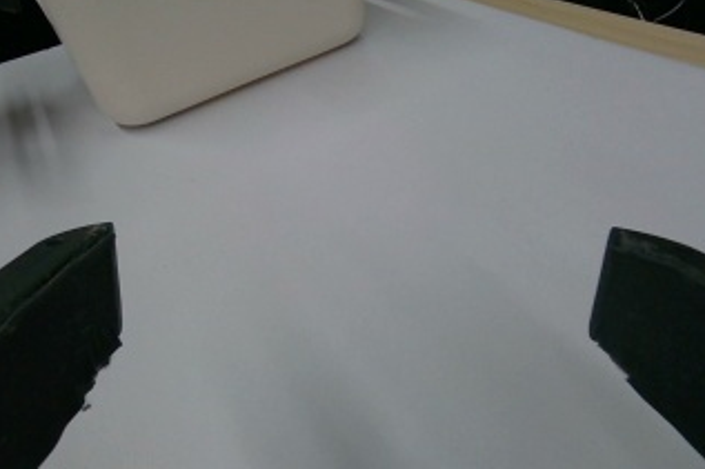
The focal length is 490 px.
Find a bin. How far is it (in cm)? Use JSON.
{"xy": [192, 12], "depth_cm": 34.3}
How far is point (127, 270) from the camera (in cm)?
26.8
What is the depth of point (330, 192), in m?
0.286
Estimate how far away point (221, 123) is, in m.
0.369
